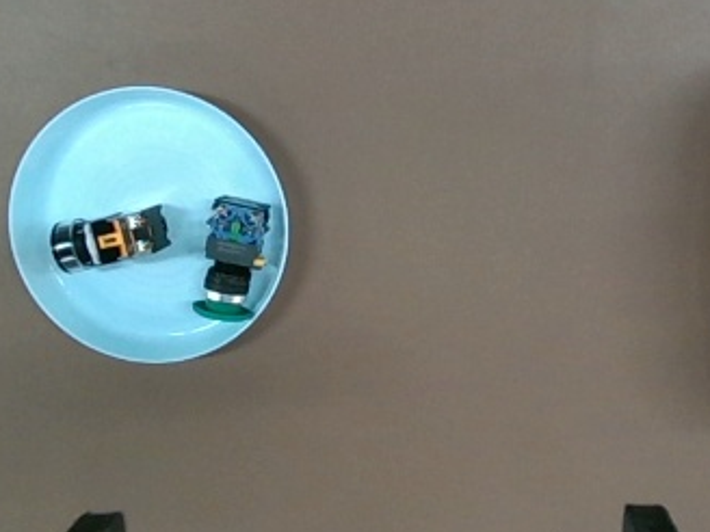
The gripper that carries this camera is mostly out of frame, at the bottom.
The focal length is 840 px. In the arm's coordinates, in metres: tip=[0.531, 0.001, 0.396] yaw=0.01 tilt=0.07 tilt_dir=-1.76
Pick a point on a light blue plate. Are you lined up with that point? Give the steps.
Light blue plate: pixel (126, 150)
Where the gripper would land: (426, 204)
Error right in the image: about -0.199 m
Error up in the image: about 0.042 m
Image right, in the arm's axes = (cos(yaw), sin(yaw)) = (cos(0.01), sin(0.01)) = (1.000, 0.010)
Image up, in the arm's axes = (-sin(yaw), cos(yaw)) = (-0.010, 1.000)
Move = error right * image right + error up * image up = -0.199 * (1.000, 0.010) + 0.042 * (-0.010, 1.000) = (-0.199, 0.040) m
Goal = tip + move = (0.531, 0.001) + (-0.199, 0.040) = (0.332, 0.041) m
Distance to move = sqrt((-0.199)^2 + 0.040^2) = 0.203 m
Lined up (within 0.02 m)? 0.203 >= 0.02, so no
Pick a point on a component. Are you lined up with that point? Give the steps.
Component: pixel (83, 243)
Where the gripper would land: (426, 204)
Error right in the image: about -0.218 m
Error up in the image: about -0.014 m
Image right, in the arm's axes = (cos(yaw), sin(yaw)) = (cos(0.01), sin(0.01)) = (1.000, 0.010)
Image up, in the arm's axes = (-sin(yaw), cos(yaw)) = (-0.010, 1.000)
Move = error right * image right + error up * image up = -0.218 * (1.000, 0.010) + (-0.014) * (-0.010, 1.000) = (-0.218, -0.016) m
Goal = tip + move = (0.531, 0.001) + (-0.218, -0.016) = (0.313, -0.015) m
Distance to move = sqrt((-0.218)^2 + (-0.016)^2) = 0.219 m
Lined up (within 0.02 m)? 0.219 >= 0.02, so no
